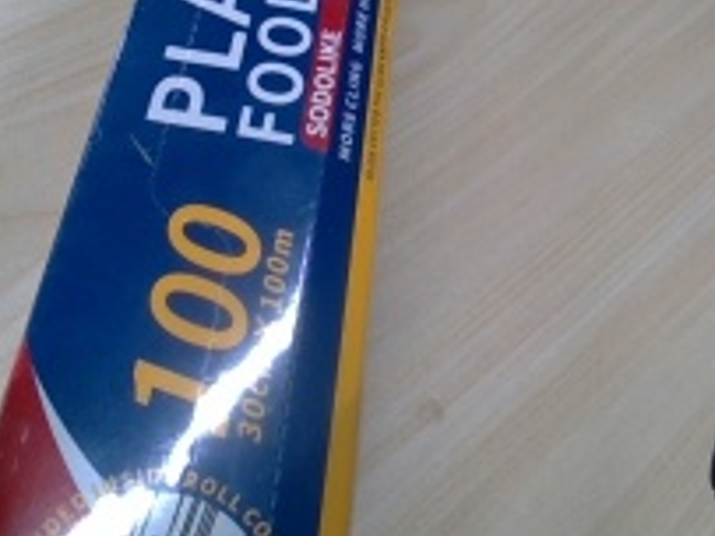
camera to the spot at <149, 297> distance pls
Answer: Roughly 0.111 meters.
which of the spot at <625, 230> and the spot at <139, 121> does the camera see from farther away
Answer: The spot at <625, 230>.
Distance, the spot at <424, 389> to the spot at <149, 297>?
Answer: Roughly 0.086 meters.
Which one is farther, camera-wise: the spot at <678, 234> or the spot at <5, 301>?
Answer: The spot at <678, 234>.
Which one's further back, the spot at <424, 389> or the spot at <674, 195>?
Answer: The spot at <674, 195>.
